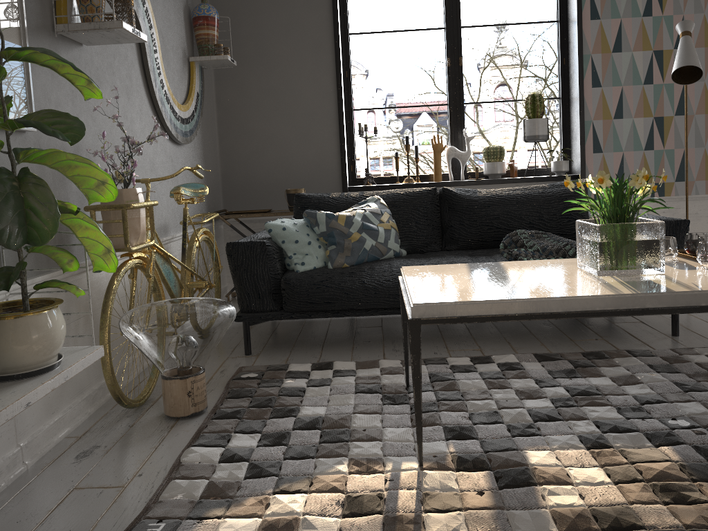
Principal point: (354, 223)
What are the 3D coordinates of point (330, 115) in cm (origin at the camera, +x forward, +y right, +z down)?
(464, -18, -82)

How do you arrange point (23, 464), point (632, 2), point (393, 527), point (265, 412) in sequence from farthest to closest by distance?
point (632, 2) → point (265, 412) → point (23, 464) → point (393, 527)

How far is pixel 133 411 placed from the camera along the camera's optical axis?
7.95 feet

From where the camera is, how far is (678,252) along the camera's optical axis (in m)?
2.39

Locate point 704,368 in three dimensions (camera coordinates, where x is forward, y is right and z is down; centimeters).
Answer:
(252, 144, 60)

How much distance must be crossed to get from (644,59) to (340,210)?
2.68 meters

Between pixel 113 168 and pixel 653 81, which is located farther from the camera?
pixel 653 81

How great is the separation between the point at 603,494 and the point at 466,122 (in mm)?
34588

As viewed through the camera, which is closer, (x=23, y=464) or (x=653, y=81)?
(x=23, y=464)

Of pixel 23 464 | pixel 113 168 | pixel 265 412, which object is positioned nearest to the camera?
pixel 23 464

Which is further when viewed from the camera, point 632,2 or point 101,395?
point 632,2

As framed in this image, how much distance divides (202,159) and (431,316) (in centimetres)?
290

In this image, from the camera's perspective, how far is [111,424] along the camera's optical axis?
2297 mm

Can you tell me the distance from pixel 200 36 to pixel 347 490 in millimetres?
3264

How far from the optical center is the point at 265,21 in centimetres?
460

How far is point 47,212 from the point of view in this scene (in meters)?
1.57

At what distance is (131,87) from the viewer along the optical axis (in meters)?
3.05

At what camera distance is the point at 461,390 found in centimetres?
241

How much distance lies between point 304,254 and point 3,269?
1736 millimetres

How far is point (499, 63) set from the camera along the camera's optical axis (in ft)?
114

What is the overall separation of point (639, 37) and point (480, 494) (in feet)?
13.1

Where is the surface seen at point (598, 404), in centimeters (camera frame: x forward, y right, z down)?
(220, 88, 65)

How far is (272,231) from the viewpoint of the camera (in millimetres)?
3198
